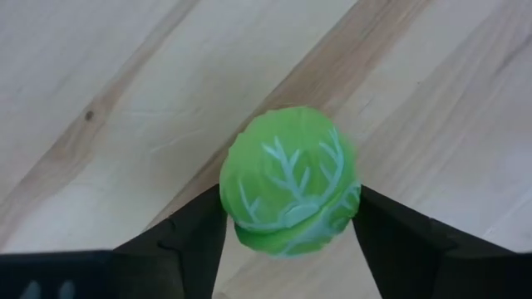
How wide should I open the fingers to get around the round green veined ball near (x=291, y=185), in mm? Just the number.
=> 44
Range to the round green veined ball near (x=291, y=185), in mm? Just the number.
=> 80
